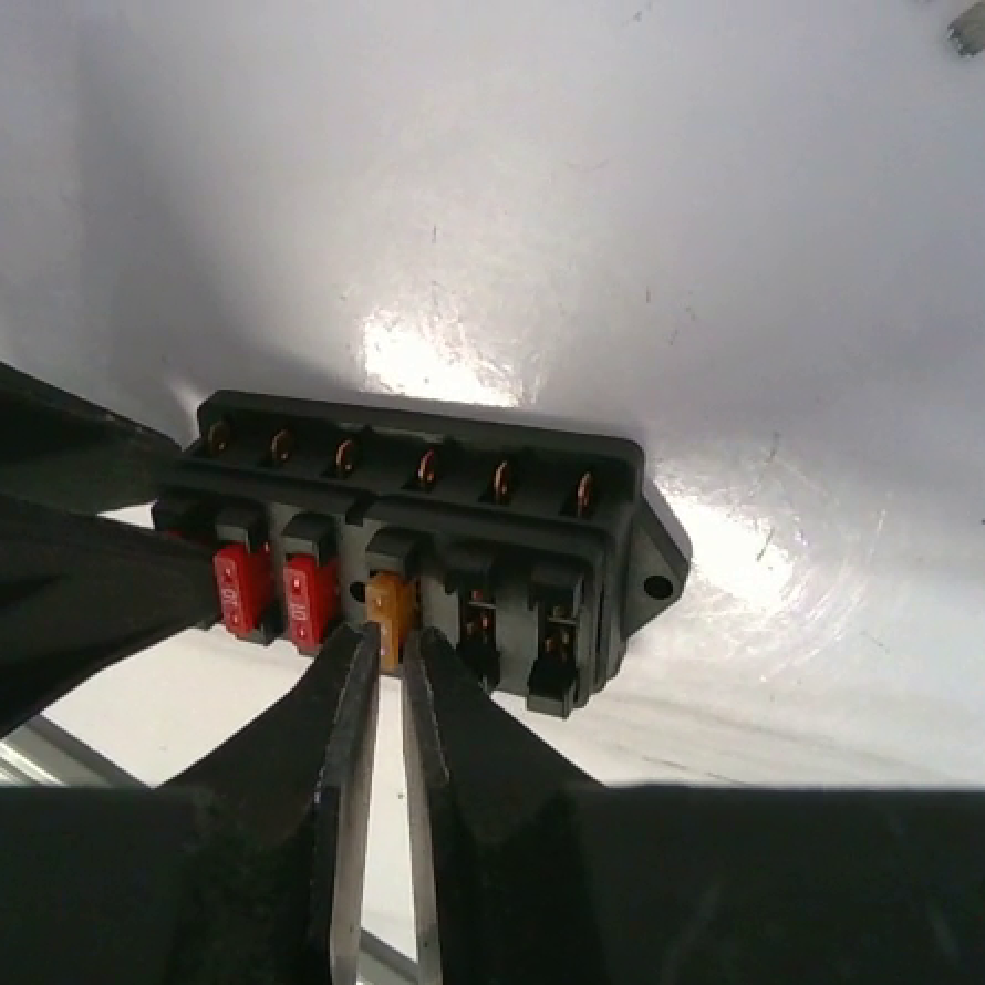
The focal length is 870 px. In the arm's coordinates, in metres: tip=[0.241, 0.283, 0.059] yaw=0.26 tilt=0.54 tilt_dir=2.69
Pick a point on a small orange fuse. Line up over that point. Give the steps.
Small orange fuse: at (390, 598)
Spot straight below the gripper: (402, 604)
Offset right in the image ≈ -0.002 m
Offset up in the image ≈ 0.001 m
Image right, in the arm's axes = (cos(yaw), sin(yaw)) = (cos(0.26), sin(0.26)) = (0.966, 0.257)
Image up, in the arm's axes = (-sin(yaw), cos(yaw)) = (-0.257, 0.966)
Move = offset right * image right + offset up * image up = -0.002 * (0.966, 0.257) + 0.001 * (-0.257, 0.966) = (-0.002, 0.000) m
Goal = tip + move = (0.241, 0.283) + (-0.002, 0.000) = (0.239, 0.283) m
Length of the move = sqrt((-0.002)^2 + 0.000^2) = 0.002 m
Lined up before the move (within 0.02 m)? 0.002 < 0.02, so yes
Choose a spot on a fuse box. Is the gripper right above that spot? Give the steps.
Fuse box: at (503, 536)
Spot straight below the gripper: (402, 604)
Offset right in the image ≈ 0.016 m
Offset up in the image ≈ 0.015 m
Image right, in the arm's axes = (cos(yaw), sin(yaw)) = (cos(0.26), sin(0.26)) = (0.966, 0.257)
Image up, in the arm's axes = (-sin(yaw), cos(yaw)) = (-0.257, 0.966)
Move = offset right * image right + offset up * image up = 0.016 * (0.966, 0.257) + 0.015 * (-0.257, 0.966) = (0.012, 0.019) m
Goal = tip + move = (0.241, 0.283) + (0.012, 0.019) = (0.253, 0.302) m
Length of the move = sqrt(0.012^2 + 0.019^2) = 0.022 m
Lined up (within 0.02 m)? 0.022 >= 0.02, so no
